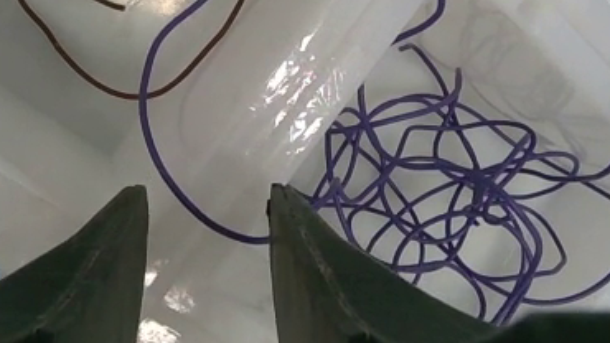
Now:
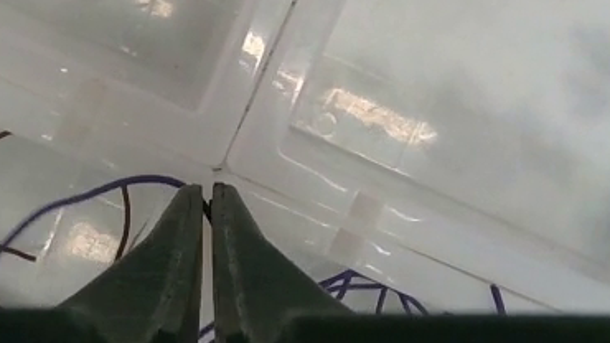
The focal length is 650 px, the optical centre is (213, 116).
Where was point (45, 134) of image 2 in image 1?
out of view
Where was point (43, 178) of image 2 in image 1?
out of view
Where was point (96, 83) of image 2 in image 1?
out of view
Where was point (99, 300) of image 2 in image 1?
on the gripper
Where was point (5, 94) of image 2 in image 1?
out of view
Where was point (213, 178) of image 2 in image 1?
out of view
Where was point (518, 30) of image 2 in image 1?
out of view
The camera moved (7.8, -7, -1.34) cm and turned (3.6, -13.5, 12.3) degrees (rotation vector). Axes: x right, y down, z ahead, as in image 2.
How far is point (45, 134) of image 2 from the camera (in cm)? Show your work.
Match in image 1: out of view, so can't triangulate
Depth by eye ≈ 15.1 cm
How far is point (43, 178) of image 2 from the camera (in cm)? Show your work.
Match in image 1: out of view, so can't triangulate
Depth by eye ≈ 22.7 cm
